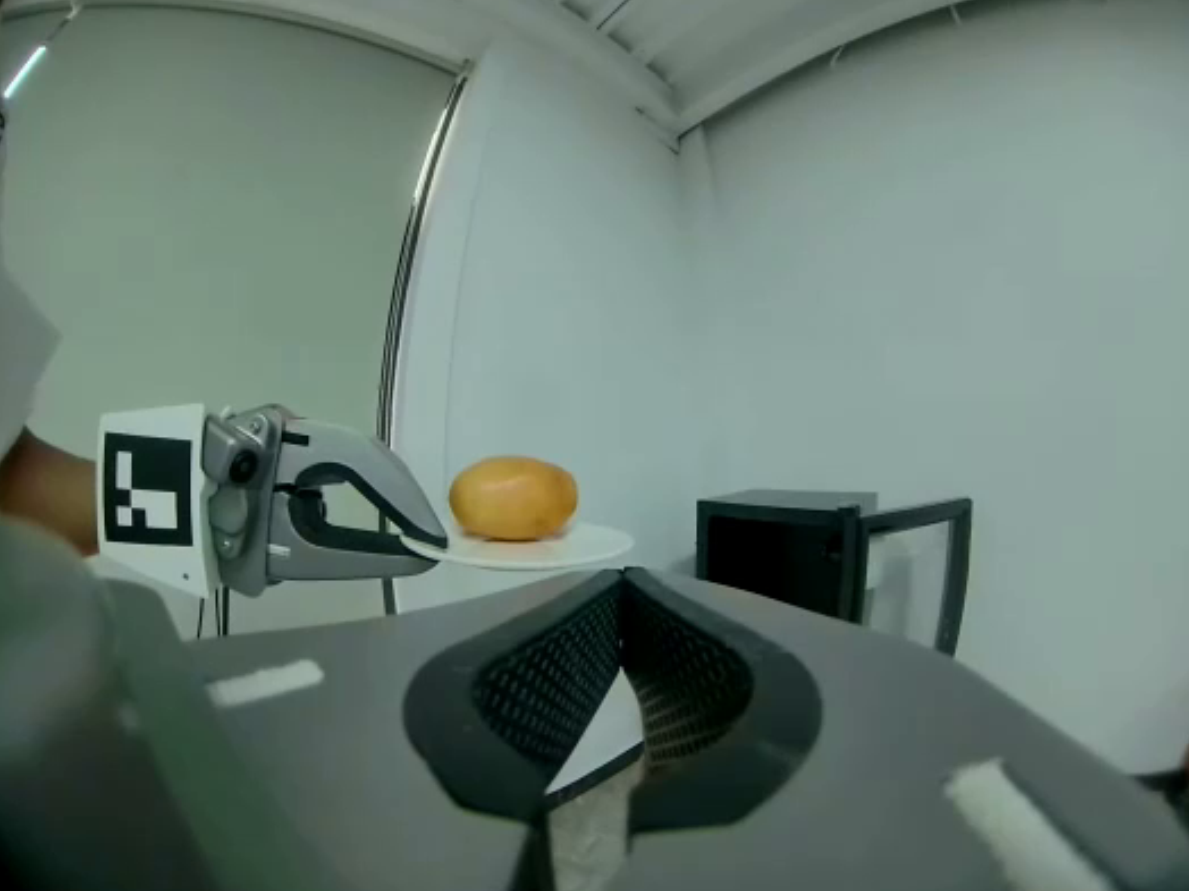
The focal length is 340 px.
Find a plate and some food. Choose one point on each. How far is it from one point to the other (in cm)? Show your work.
Plate: pixel (513, 556), depth ≈ 17.0 cm
Food: pixel (513, 499), depth ≈ 21.0 cm
Difference in the image plane ≈ 2.4 cm
Depth difference = 21.0 − 17.0 = 4.0 cm
Straight-line distance = √(difference in the image plane² + depth difference²) = √(2.4² + 4.0²) = 4.7 cm
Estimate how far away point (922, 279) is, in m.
0.805
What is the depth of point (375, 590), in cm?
59.3
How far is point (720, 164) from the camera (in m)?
1.356
